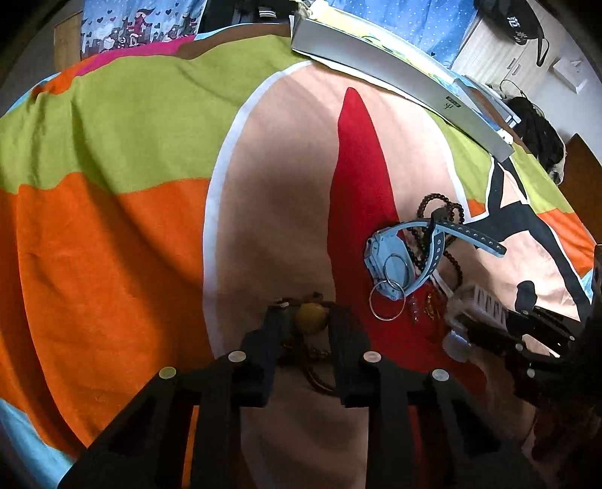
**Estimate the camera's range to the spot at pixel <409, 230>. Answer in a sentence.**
The distance from the camera to the spot at pixel <409, 230> comes out to 19.5 centimeters.

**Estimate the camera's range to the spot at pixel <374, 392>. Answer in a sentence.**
The distance from the camera to the spot at pixel <374, 392> comes out to 6.4 centimeters.

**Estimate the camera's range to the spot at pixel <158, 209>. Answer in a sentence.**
The distance from the camera to the spot at pixel <158, 209> comes out to 12.4 centimeters.

